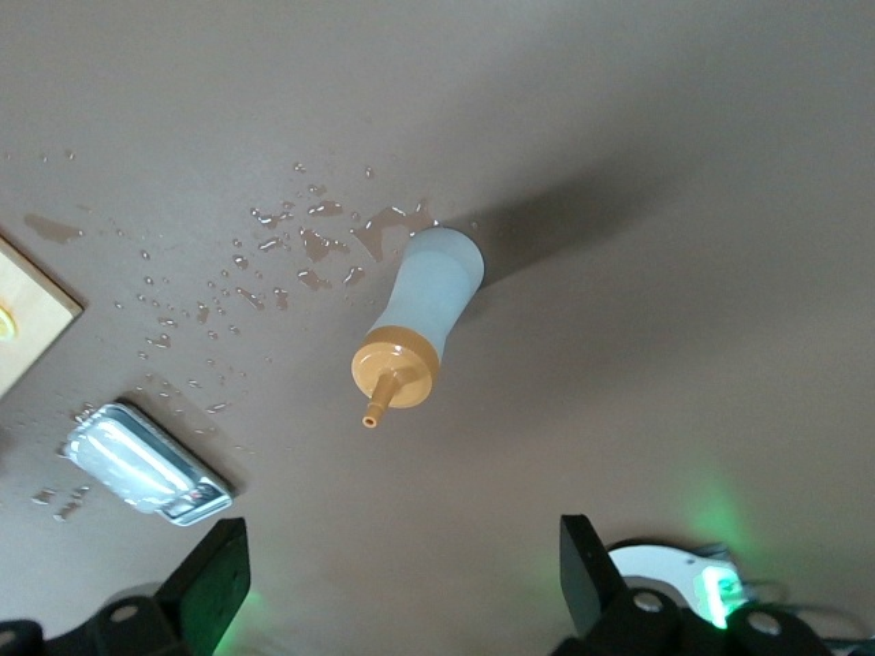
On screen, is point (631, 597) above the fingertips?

No.

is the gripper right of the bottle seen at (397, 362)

yes

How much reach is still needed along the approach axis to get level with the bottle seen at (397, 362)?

164 millimeters forward.

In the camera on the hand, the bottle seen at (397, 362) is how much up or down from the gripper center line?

Roughly 21 millimeters up.

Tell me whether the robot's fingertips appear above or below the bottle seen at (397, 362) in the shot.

In the shot, the robot's fingertips are below the bottle seen at (397, 362).

